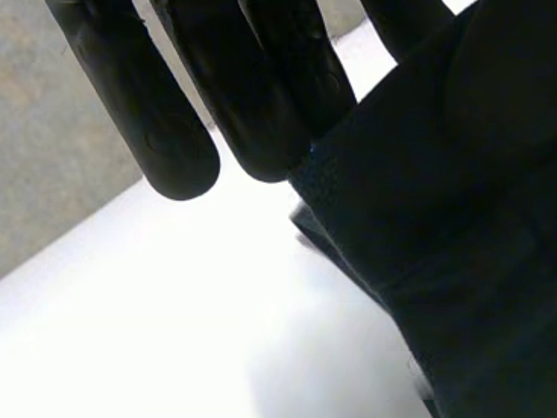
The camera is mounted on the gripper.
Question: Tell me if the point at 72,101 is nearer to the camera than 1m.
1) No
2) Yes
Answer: 2

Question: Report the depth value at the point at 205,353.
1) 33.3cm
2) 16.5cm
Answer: 1

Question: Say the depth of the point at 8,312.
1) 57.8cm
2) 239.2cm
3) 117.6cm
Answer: 1

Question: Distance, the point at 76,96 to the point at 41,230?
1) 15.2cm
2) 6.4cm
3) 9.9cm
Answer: 1

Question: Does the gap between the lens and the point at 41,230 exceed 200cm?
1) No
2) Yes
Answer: 1

